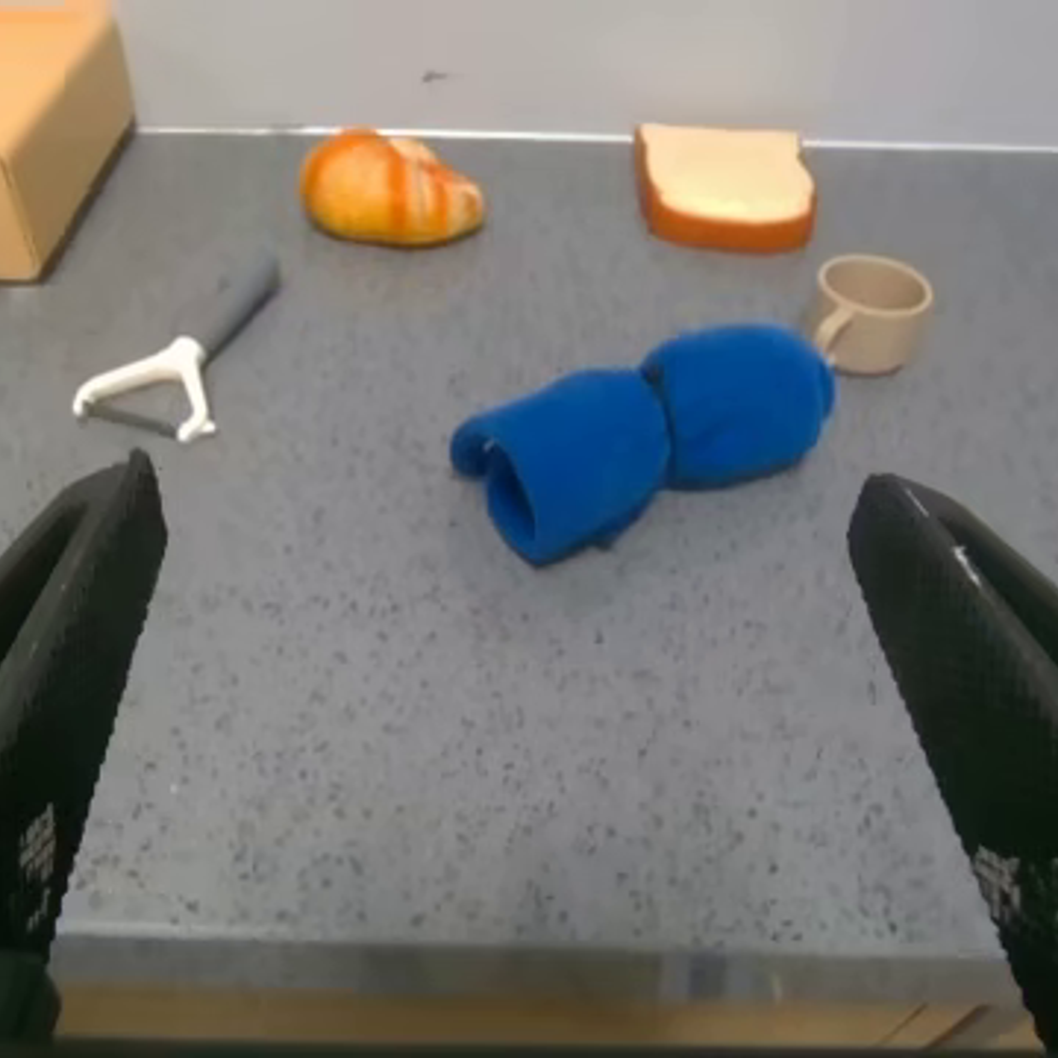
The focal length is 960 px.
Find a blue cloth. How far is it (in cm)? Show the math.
Position in the image: (568, 451)
Endpoints: (488, 501), (664, 426)
Size in the image = √((664 − 488)² + (501 − 426)²) = 191 px
Physical size ≈ 7.5 cm
Distance = focal length × physical size / size in the image = 960 × 7.5 / 191 = 37.7 cm
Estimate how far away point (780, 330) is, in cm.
41.2
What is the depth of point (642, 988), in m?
0.287
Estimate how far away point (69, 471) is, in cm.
42.0
